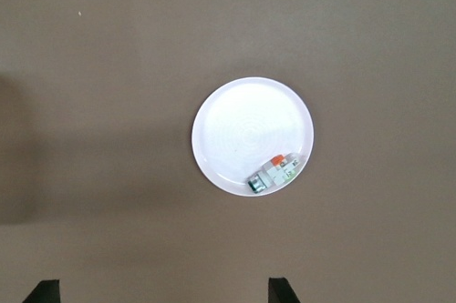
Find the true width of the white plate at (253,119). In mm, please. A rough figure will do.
184 millimetres

